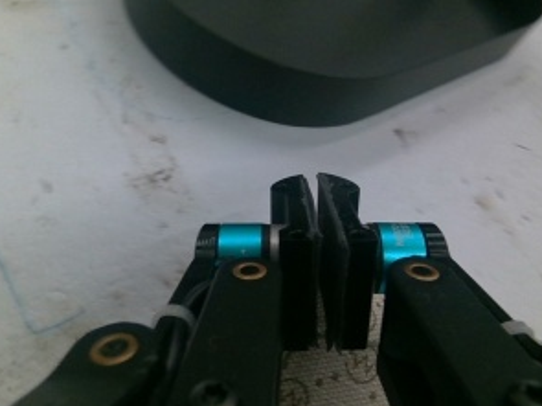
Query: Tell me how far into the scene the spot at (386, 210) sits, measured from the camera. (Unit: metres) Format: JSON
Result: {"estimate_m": 0.168}
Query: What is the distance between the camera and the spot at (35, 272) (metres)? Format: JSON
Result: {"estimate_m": 0.115}
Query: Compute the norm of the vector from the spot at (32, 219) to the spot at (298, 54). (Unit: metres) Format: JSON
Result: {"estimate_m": 0.146}
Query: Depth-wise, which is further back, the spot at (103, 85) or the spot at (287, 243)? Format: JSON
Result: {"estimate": "spot at (103, 85)"}
